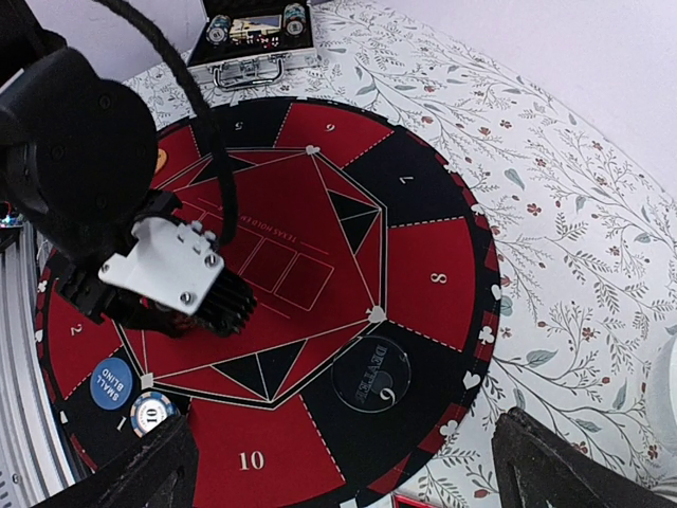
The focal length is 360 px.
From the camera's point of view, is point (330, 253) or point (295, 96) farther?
point (295, 96)

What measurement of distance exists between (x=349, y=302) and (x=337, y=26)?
532 mm

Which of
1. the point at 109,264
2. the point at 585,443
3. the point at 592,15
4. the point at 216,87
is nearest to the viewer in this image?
the point at 109,264

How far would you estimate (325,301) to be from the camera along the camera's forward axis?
0.30 m

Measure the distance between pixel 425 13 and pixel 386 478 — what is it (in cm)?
71.1

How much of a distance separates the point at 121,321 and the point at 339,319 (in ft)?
0.55

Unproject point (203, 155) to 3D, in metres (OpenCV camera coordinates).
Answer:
(-0.162, -0.114, 0.396)

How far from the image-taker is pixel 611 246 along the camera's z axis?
0.32 m

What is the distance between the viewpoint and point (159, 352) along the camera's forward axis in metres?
0.27

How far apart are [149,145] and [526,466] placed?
0.17 meters

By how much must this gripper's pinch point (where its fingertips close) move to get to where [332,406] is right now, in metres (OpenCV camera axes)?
(-0.007, 0.063, 0.159)

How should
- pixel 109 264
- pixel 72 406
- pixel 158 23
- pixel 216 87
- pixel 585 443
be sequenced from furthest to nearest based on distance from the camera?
pixel 158 23 → pixel 216 87 → pixel 72 406 → pixel 585 443 → pixel 109 264

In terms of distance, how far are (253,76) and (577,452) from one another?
558 millimetres

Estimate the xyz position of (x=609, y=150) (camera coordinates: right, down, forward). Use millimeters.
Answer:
(382, -143, 398)

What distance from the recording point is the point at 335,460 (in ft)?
0.76

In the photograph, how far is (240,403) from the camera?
0.832 ft

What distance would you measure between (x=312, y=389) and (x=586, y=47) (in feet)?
1.77

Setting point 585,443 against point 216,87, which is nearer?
point 585,443

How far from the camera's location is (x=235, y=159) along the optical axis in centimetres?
39.0

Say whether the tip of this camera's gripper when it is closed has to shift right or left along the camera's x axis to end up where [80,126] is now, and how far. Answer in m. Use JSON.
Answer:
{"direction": "left", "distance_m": 0.093}

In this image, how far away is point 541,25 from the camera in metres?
0.40

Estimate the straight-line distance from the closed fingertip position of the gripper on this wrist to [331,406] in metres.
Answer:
0.17

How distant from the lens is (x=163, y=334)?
0.927 ft

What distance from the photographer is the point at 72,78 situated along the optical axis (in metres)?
0.09

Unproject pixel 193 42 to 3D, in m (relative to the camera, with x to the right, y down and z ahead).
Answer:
(-0.301, -0.427, 0.611)

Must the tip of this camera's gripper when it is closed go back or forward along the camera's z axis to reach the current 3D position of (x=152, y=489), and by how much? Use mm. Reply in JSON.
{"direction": "back", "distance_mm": 24}

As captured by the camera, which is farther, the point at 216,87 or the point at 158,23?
the point at 158,23
